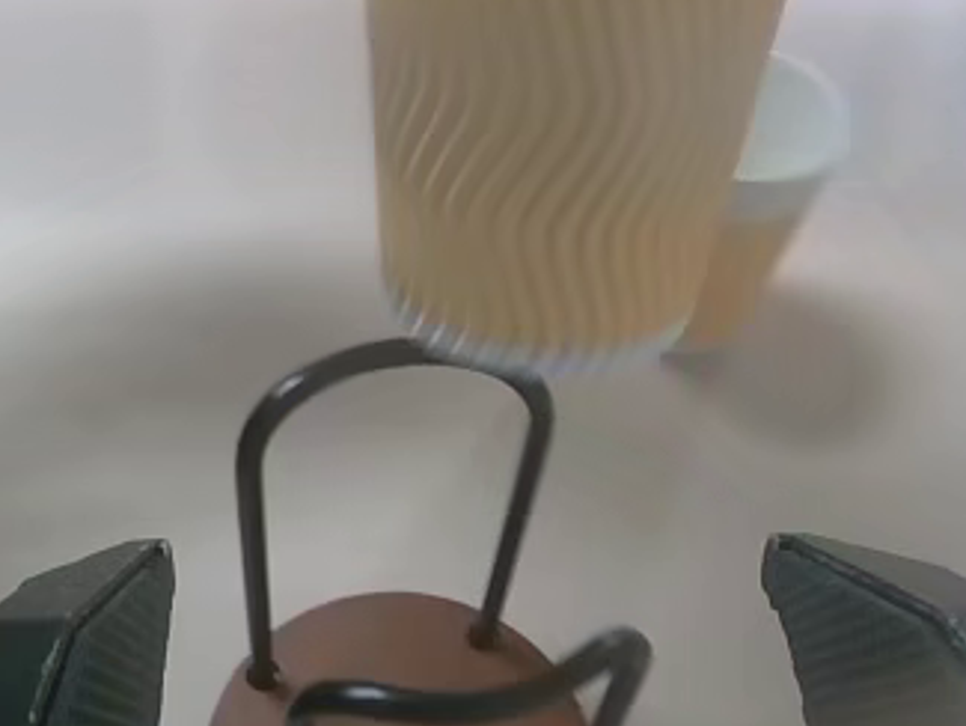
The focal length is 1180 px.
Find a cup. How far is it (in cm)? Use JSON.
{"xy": [801, 126], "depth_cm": 36.6}
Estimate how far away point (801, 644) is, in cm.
9.6
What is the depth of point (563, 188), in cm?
16.7
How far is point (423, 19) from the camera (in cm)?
15.9
